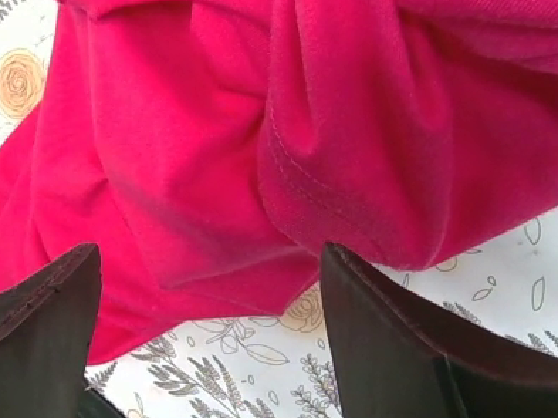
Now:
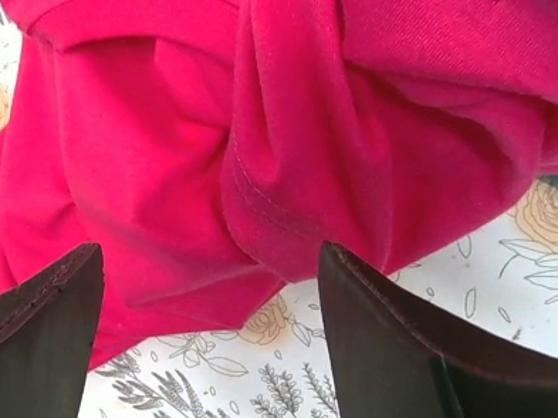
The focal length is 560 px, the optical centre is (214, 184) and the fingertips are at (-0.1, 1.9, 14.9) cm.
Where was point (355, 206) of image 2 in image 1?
[407, 180]
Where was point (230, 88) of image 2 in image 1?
[268, 50]
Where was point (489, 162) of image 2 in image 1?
out of view
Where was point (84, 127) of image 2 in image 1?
[117, 98]
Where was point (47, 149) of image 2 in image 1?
[81, 123]
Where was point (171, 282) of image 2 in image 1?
[207, 263]
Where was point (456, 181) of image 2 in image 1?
[531, 150]
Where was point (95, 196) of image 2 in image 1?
[127, 172]
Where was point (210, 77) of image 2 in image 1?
[250, 42]
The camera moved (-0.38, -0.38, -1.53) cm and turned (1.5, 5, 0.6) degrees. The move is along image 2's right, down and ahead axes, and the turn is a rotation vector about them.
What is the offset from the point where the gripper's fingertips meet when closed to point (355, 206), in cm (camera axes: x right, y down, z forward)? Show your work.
Match in image 1: (407, 180)
Lens distortion: small
Without the rotation = (407, 180) rotated by (-1.5, -5, -0.6) degrees = (354, 193)
Shift in y = 193 - 206 = -13 px
Pixels from centre = 193 - 184 = 9 px
Depth = (focal length × move down - pixels from centre × move ahead) / shift = (560 × (-0.38) - 9 × (-1.53)) / (-13) = (-212.8 - (-13.77)) / (-13) = -199.03 / (-13) = 15.3 cm
Right of the camera = (x - centre x) × depth / focal length = (355 - 214) × 15.3 / 560 = 3.9 cm
Down from the camera = (y - centre y) × depth / focal length = (206 - 184) × 15.3 / 560 = 0.6 cm
From the fingertips = (right, down, depth) - fingertips = (3.9, 0.6, 15.3) - (-0.1, 1.9, 14.9) = (4.0, -1.3, 0.4) cm
Between the fingers? maybe
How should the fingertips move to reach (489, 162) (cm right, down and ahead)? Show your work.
Match in image 1: out of view, so can't triangulate
Depth by eye ≈ 14.0 cm
Right of the camera = (x - centre x) × depth / focal length = (489 - 214) × 14.0 / 560 = 6.9 cm
Down from the camera = (y - centre y) × depth / focal length = (162 - 184) × 14.0 / 560 = -0.6 cm
From the fingertips = (right, down, depth) - fingertips = (6.9, -0.6, 14.0) - (-0.1, 1.9, 14.9) = (7.0, -2.5, -0.9) cm
Between the fingers? no
